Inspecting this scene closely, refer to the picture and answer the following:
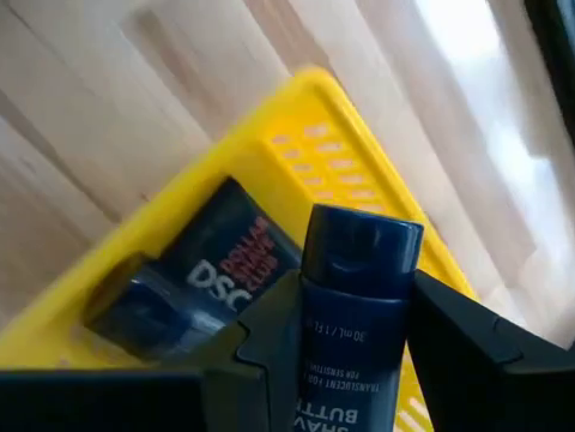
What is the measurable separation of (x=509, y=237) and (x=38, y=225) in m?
0.242

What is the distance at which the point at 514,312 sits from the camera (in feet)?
0.812

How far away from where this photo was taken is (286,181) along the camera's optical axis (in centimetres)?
16.0

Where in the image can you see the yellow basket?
(326, 132)

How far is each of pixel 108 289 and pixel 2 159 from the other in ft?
0.169

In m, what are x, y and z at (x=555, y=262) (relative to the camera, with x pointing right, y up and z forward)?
(0.189, -0.033, 0.258)

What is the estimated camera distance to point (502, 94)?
0.210 m

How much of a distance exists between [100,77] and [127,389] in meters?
0.125

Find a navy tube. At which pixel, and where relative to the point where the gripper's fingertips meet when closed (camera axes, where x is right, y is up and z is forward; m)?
(347, 315), offset (-0.007, -0.003, -0.024)

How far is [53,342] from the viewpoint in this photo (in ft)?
0.449

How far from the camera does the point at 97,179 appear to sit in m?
0.139

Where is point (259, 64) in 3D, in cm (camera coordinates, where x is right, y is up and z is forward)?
(-1.1, 6.0, 15.4)

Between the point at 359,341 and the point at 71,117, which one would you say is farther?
the point at 71,117

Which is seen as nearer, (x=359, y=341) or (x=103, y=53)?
(x=359, y=341)

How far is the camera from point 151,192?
0.146m

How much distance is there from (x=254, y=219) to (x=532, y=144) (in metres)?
0.193

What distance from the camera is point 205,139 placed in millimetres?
151

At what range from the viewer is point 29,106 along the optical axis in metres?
0.128

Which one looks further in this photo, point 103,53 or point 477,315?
point 103,53
